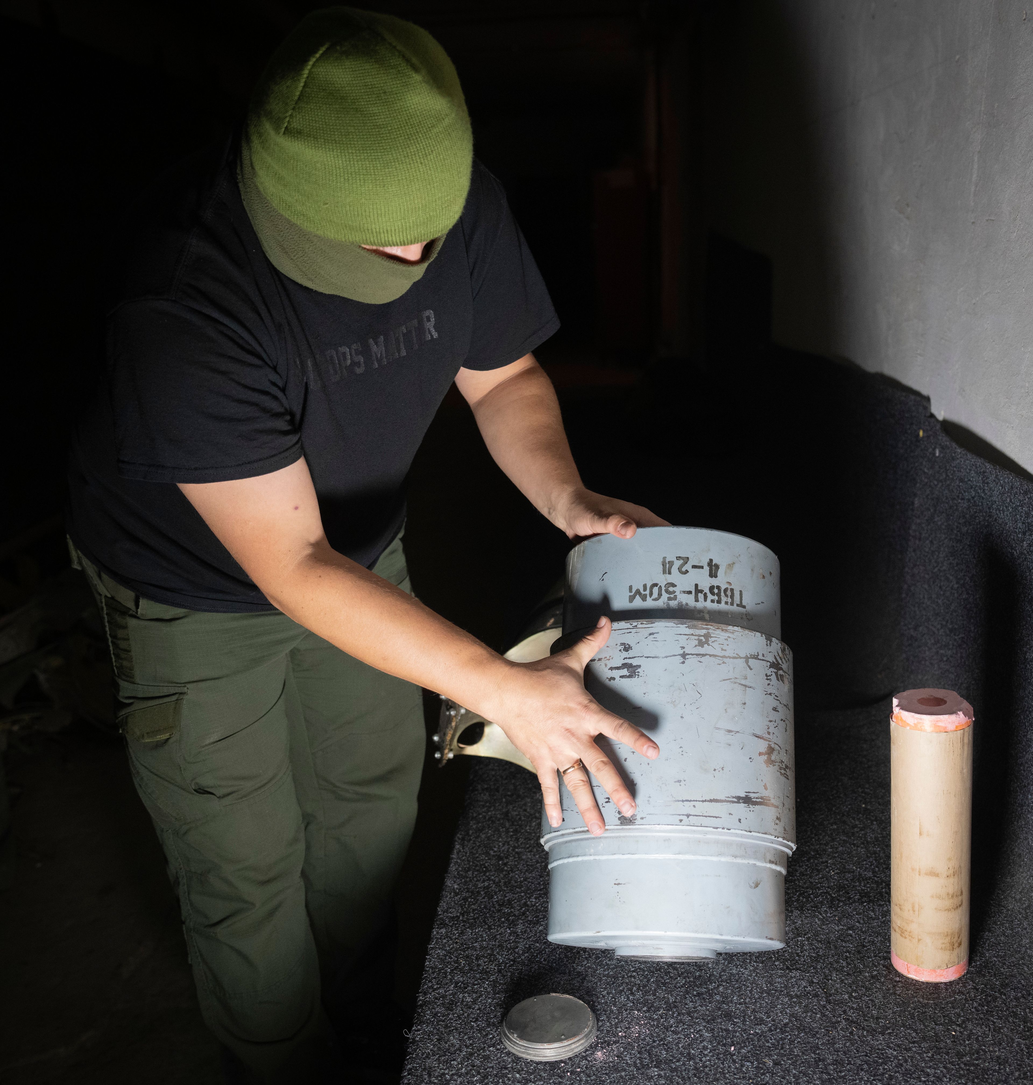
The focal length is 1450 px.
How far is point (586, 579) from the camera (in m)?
1.570
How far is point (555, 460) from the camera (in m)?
1.713
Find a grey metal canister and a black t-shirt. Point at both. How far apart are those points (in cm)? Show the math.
Grey metal canister: pixel (701, 762), depth: about 147.3 cm
Black t-shirt: pixel (273, 382), depth: about 144.4 cm
Gap in the image plane: about 57.6 cm
Depth gap = 147.3 - 144.4 = 2.9 cm
Total distance = sqrt(gap in the image plane^2 + depth gap^2) = sqrt(57.6^2 + 2.9^2) = 57.7 cm
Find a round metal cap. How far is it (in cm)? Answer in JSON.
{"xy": [549, 1028], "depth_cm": 156.4}
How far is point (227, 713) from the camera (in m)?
1.620
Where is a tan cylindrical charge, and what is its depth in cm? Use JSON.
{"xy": [931, 834], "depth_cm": 154.6}
